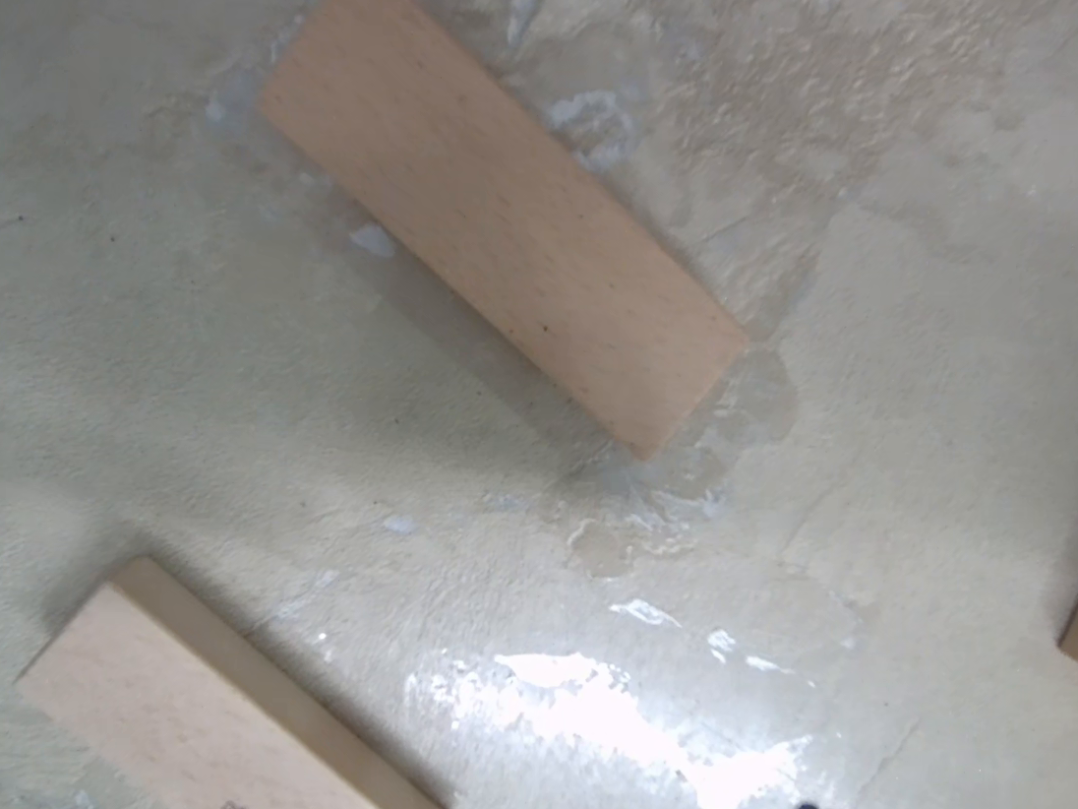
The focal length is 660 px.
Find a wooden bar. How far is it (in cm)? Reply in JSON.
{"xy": [385, 98], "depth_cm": 10.9}
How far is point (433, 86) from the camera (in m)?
0.11
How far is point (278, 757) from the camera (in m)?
0.13
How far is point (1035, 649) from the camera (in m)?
0.15
